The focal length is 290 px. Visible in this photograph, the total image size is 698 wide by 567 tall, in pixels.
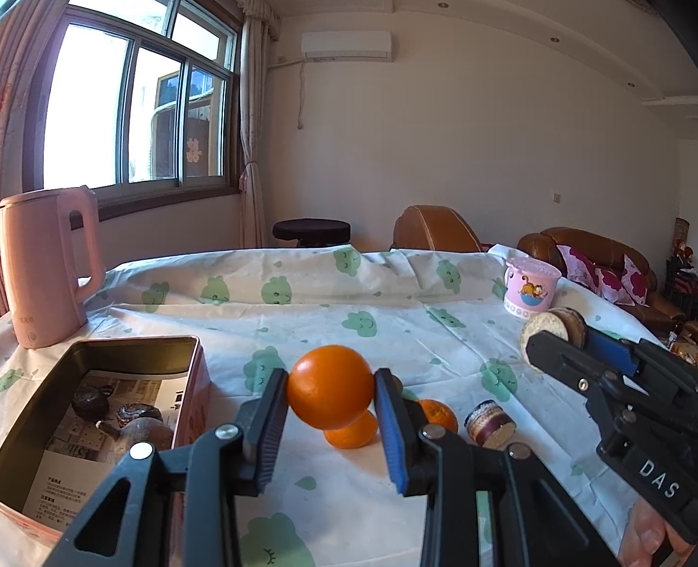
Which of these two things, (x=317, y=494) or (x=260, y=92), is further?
(x=260, y=92)

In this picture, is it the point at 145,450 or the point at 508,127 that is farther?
the point at 508,127

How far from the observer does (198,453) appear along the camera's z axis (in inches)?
2.34

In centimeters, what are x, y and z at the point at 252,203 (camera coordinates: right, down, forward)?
(-76.9, -66.0, 221.0)

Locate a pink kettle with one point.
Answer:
(49, 268)

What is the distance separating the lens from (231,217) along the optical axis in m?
2.13

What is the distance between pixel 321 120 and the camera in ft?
7.43

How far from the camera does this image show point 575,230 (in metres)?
2.15

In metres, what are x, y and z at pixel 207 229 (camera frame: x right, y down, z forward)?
(-0.968, -0.386, 1.812)

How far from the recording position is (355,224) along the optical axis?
2538 millimetres

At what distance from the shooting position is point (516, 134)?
6.862 ft

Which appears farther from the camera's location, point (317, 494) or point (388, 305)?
point (388, 305)

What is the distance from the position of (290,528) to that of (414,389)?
0.17m

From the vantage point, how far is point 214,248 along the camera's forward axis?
193.2 cm

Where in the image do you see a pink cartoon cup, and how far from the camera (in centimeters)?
[529,287], 39.3 centimeters

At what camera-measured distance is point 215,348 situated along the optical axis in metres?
0.28

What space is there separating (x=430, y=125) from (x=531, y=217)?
1249mm

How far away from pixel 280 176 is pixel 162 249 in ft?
4.57

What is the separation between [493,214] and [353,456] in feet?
8.75

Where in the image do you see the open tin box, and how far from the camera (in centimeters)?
[101,349], 20.2 centimeters
